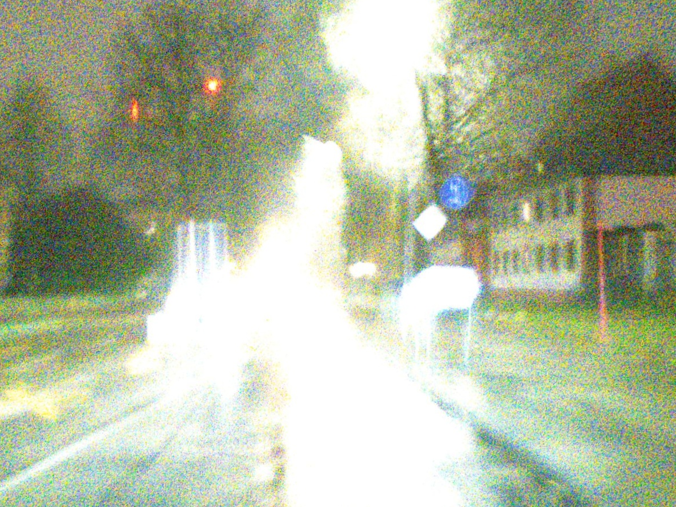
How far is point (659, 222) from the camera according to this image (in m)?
49.7

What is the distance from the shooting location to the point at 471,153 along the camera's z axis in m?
19.2

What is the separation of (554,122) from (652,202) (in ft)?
104

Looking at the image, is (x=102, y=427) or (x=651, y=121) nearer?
(x=102, y=427)

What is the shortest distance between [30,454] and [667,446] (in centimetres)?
592

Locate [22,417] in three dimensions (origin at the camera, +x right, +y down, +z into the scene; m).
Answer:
(-3.58, 1.77, 10.26)

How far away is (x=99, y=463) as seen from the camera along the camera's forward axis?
7.94 metres

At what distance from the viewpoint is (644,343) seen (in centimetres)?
2033

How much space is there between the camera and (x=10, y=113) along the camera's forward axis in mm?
52091

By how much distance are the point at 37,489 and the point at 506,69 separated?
1559cm

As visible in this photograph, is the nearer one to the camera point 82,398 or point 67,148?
point 82,398

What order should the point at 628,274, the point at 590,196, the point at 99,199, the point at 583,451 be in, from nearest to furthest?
the point at 583,451 → the point at 628,274 → the point at 590,196 → the point at 99,199

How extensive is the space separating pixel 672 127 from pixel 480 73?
34066 mm

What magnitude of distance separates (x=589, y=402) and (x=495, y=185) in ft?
25.8

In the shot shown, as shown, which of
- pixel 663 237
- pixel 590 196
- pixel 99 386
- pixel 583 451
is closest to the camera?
pixel 583 451

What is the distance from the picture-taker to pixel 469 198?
762 inches

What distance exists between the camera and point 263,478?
25.1ft

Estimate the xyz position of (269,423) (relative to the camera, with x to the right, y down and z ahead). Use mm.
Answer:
(-782, 1854, 10537)

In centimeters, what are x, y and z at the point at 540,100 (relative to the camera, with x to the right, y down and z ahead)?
(484, -350, 2272)

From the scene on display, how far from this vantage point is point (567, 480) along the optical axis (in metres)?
7.90

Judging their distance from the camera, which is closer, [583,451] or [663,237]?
[583,451]

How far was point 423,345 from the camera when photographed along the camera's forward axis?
20.7 metres

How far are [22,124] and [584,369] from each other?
44497mm
